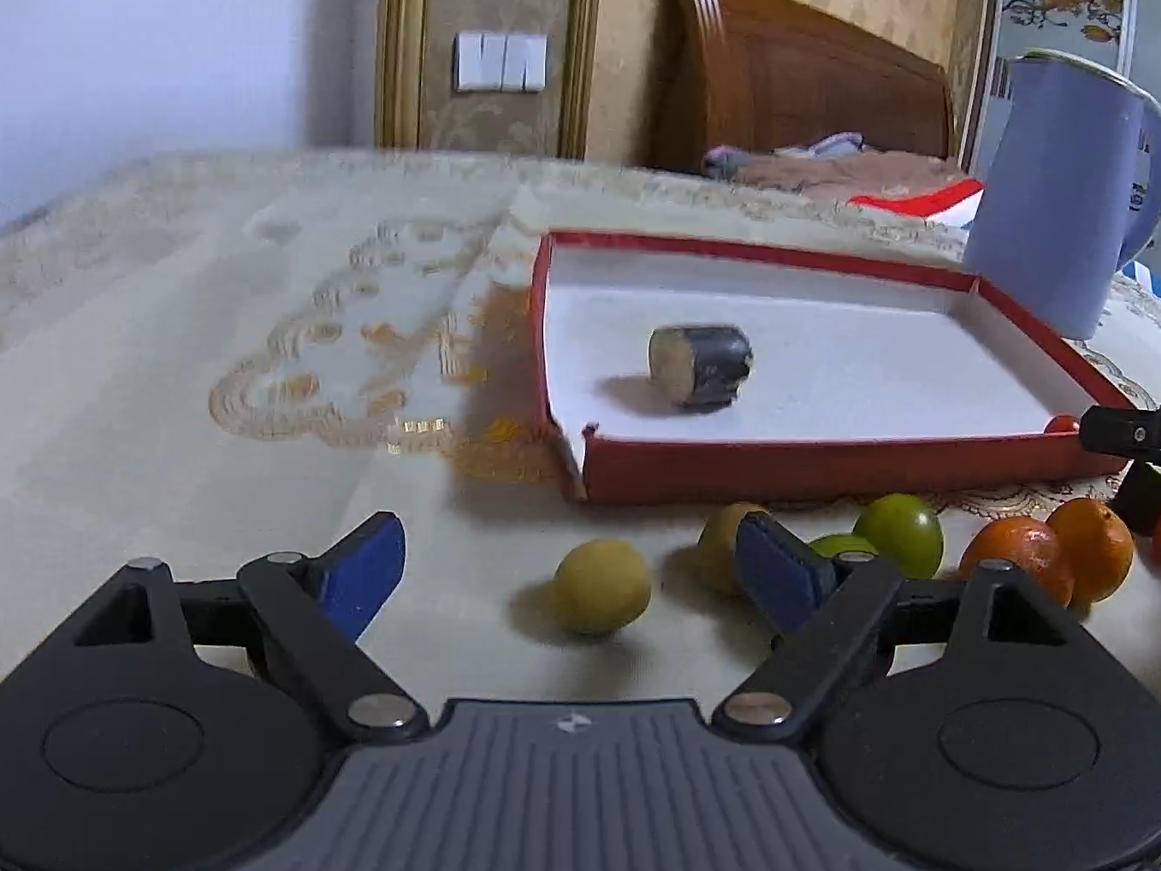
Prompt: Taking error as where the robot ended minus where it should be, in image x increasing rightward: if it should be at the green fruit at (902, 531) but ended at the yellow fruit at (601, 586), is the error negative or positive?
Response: negative

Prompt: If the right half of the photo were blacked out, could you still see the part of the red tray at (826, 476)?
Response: no

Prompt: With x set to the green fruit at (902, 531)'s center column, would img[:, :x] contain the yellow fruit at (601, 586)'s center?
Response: yes

